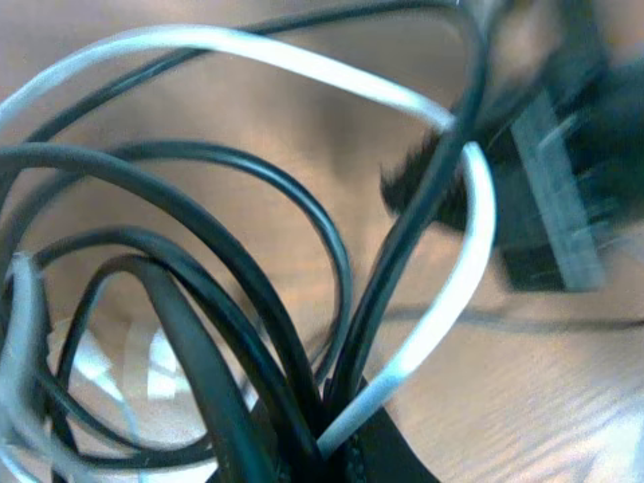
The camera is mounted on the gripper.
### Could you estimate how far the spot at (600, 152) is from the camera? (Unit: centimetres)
13.5 cm

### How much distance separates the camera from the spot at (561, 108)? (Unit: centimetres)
14.4 cm

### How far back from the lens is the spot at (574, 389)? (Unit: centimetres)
34.7 cm

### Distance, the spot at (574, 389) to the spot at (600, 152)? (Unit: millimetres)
281 mm

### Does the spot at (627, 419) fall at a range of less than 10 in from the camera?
No

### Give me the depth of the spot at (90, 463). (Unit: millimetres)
221 mm

